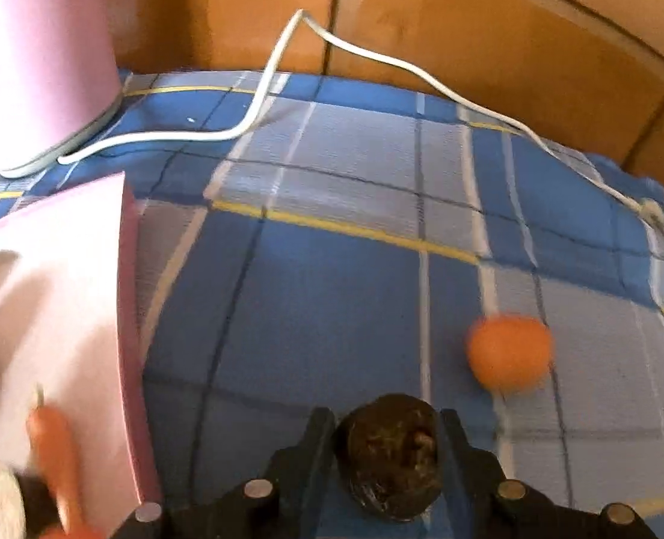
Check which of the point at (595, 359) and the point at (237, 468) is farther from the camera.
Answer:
point at (595, 359)
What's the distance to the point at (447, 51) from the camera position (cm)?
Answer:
31.4
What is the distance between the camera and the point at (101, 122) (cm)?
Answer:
25.5
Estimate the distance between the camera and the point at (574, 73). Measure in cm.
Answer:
29.0
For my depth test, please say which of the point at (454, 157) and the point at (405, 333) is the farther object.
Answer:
point at (454, 157)
